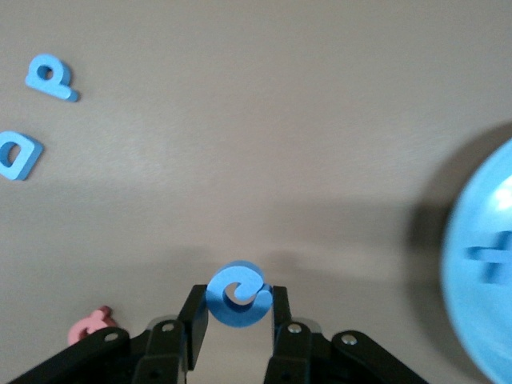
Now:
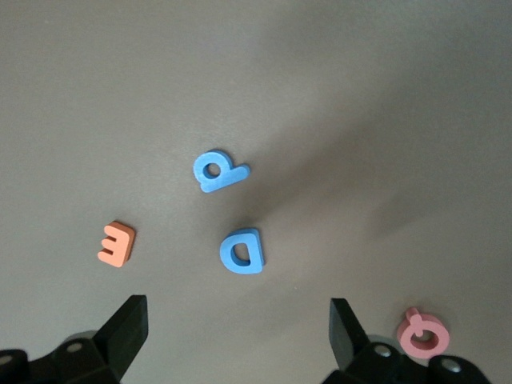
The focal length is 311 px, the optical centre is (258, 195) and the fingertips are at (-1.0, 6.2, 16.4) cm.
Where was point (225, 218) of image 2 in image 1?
[23, 116]
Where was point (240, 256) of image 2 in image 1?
[11, 158]
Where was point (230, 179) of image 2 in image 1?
[52, 89]
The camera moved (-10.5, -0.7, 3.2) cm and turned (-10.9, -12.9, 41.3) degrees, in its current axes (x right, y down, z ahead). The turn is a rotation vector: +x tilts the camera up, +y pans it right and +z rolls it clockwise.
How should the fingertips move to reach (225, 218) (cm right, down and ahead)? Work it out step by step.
In image 1: (23, 116)
Lens distortion: small
With the camera's turn undone = (23, 116) rotated by (10.9, 12.9, -41.3) degrees = (99, 206)
Shift in x = 99 - 225 = -126 px
Pixels from centre = 99 - 258 = -159 px
Depth = (focal length * move right - pixels from centre * move ahead) / shift = (311 * (-10.5) - (-159) * 3.2) / (-126) = (-3265.5 - (-508.8)) / (-126) = -2756.7 / (-126) = 21.9 cm
Right of the camera = (x - centre x) * depth / focal length = (225 - 258) * 21.9 / 311 = -2.3 cm
Down from the camera = (y - centre y) * depth / focal length = (218 - 195) * 21.9 / 311 = 1.6 cm
Offset = (right, down, depth) - fingertips = (-2.3, 1.6, 21.9) - (-1.0, 6.2, 16.4) = (-1.3, -4.6, 5.5) cm
Between the fingers? no
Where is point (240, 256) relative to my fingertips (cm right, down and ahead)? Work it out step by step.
In image 1: (11, 158)
Lens distortion: small
With the camera's turn undone = (11, 158) rotated by (10.9, 12.9, -41.3) degrees = (118, 239)
Shift in x = 118 - 240 = -122 px
Pixels from centre = 118 - 258 = -140 px
Depth = (focal length * move right - pixels from centre * move ahead) / shift = (311 * (-10.5) - (-140) * 3.2) / (-122) = (-3265.5 - (-448)) / (-122) = -2817.5 / (-122) = 23.1 cm
Right of the camera = (x - centre x) * depth / focal length = (240 - 258) * 23.1 / 311 = -1.3 cm
Down from the camera = (y - centre y) * depth / focal length = (256 - 195) * 23.1 / 311 = 4.5 cm
Offset = (right, down, depth) - fingertips = (-1.3, 4.5, 23.1) - (-1.0, 6.2, 16.4) = (-0.3, -1.7, 6.7) cm
Between the fingers? no
